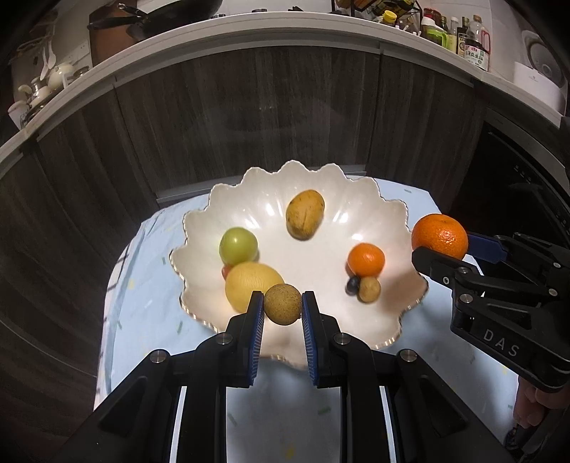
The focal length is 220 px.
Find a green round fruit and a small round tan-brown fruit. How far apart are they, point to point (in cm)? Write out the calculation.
Green round fruit: pixel (238, 246), depth ≈ 24.6 cm
Small round tan-brown fruit: pixel (282, 303), depth ≈ 10.9 cm
Gap in the image plane ≈ 5.7 cm
Depth gap = 24.6 − 10.9 = 13.7 cm
Straight-line distance = √(gap in the image plane² + depth gap²) = √(5.7² + 13.7²) = 14.8 cm
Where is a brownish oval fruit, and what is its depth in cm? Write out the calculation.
Location: (305, 218)
Edge pixels: (291, 235), (318, 192)
Span in pixels = √((318 − 291)² + (235 − 192)²) = 51 px
True span ≈ 7.3 cm
Depth = focal length × true span / span in pixels = 220 × 7.3 / 51 = 31.5 cm
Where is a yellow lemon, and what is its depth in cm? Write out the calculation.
Location: (253, 281)
Edge pixels: (226, 298), (269, 266)
Span in pixels = √((269 − 226)² + (298 − 266)²) = 54 px
True span ≈ 5.3 cm
Depth = focal length × true span / span in pixels = 220 × 5.3 / 54 = 21.6 cm
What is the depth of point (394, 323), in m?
0.16
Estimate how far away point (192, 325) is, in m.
0.23
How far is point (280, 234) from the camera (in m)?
0.31
